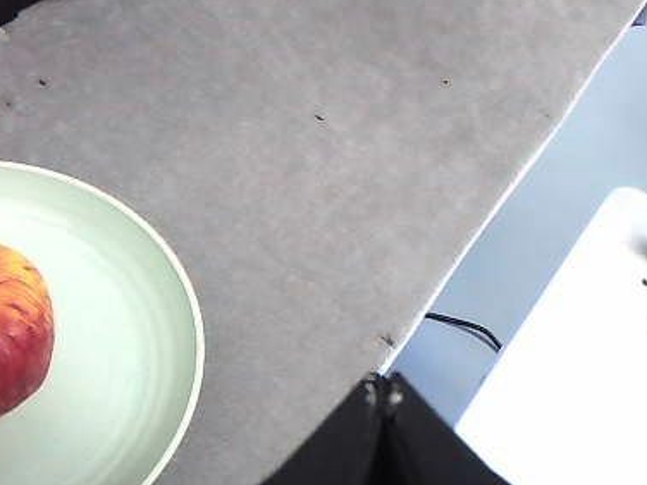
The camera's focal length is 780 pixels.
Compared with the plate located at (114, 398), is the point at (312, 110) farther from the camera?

Yes

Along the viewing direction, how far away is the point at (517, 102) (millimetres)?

~570 mm

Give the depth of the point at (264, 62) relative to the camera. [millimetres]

~519 mm

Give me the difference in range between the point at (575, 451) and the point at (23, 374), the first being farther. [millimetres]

~102 mm

